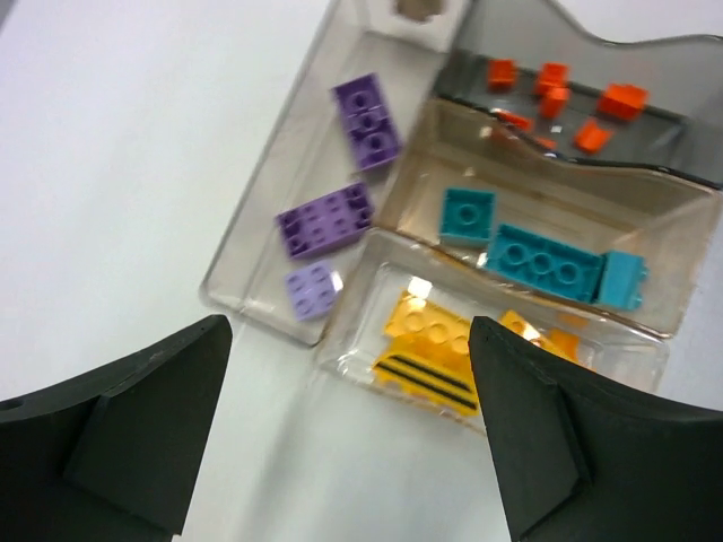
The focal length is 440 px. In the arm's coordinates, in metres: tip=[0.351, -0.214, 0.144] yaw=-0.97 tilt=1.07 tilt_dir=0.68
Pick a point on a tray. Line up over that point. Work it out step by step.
Tray: at (649, 213)
Spot straight below the gripper: (387, 340)
Offset right in the picture ≈ 0.160 m
Offset up in the picture ≈ 0.073 m
Picture right, in the arm's axes = (cos(yaw), sin(yaw)) = (cos(-0.97), sin(-0.97)) = (0.565, -0.825)
Picture up, in the arm's axes = (-sin(yaw), cos(yaw)) = (0.825, 0.565)
Move = offset right × picture right + offset up × picture up = 0.160 × (0.565, -0.825) + 0.073 × (0.825, 0.565) = (0.151, -0.091) m
Goal = tip + move = (0.351, -0.214) + (0.151, -0.091) = (0.502, -0.305) m
Length of the move = √(0.151² + (-0.091)²) = 0.176 m
Lined up before moving (within 0.02 m)? 0.176 ≥ 0.02, so no
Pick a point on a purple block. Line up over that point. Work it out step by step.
Purple block: at (367, 123)
Spot straight below the gripper: (387, 340)
Offset right in the picture ≈ -0.010 m
Offset up in the picture ≈ 0.143 m
Picture right, in the arm's axes = (cos(yaw), sin(yaw)) = (cos(-0.97), sin(-0.97)) = (0.565, -0.825)
Picture up, in the arm's axes = (-sin(yaw), cos(yaw)) = (0.825, 0.565)
Move = offset right × picture right + offset up × picture up = -0.010 × (0.565, -0.825) + 0.143 × (0.825, 0.565) = (0.112, 0.089) m
Goal = tip + move = (0.351, -0.214) + (0.112, 0.089) = (0.463, -0.125) m
Length of the move = √(0.112² + 0.089²) = 0.143 m
Lined up before moving (within 0.02 m)? 0.143 ≥ 0.02, so no
